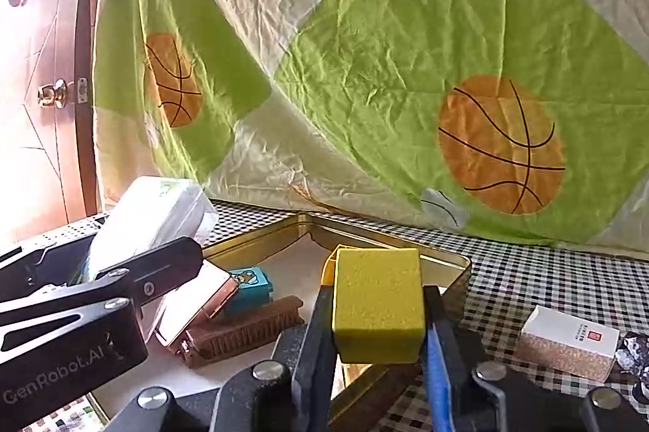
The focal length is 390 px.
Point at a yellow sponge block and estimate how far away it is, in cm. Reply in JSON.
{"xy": [379, 324], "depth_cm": 9.8}
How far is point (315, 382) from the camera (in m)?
0.08
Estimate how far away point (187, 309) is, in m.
0.24
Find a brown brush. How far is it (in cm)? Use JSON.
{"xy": [208, 341], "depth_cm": 22.8}
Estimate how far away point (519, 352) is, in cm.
26.3
